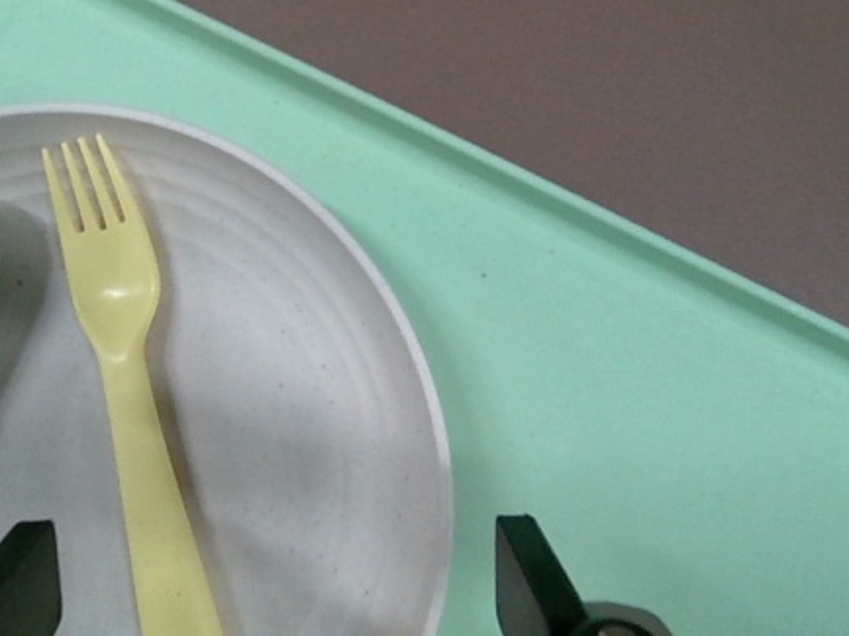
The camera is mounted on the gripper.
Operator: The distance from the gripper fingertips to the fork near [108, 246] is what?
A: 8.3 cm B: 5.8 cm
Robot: A
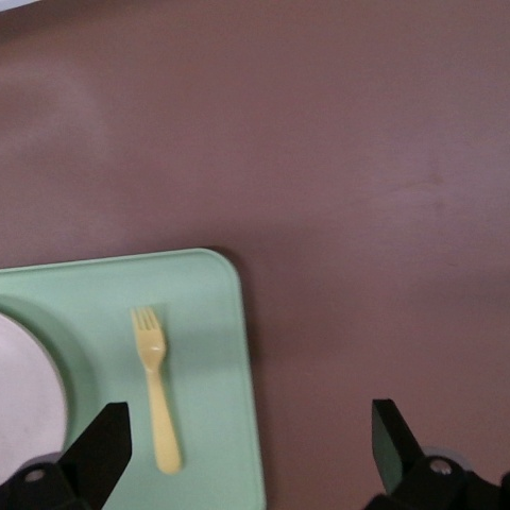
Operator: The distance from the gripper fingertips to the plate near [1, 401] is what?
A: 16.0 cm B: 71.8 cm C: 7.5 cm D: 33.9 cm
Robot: D
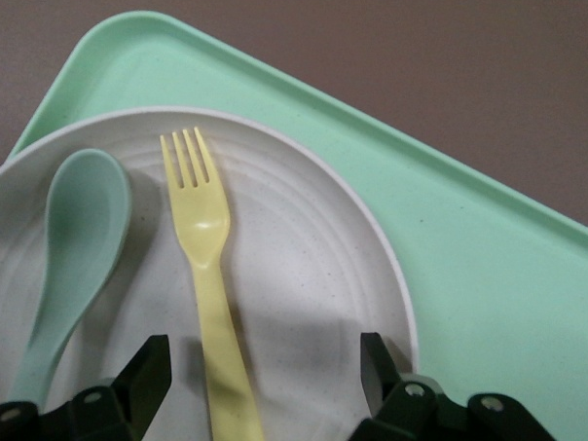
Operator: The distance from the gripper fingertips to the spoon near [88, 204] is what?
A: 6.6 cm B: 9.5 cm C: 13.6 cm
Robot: B
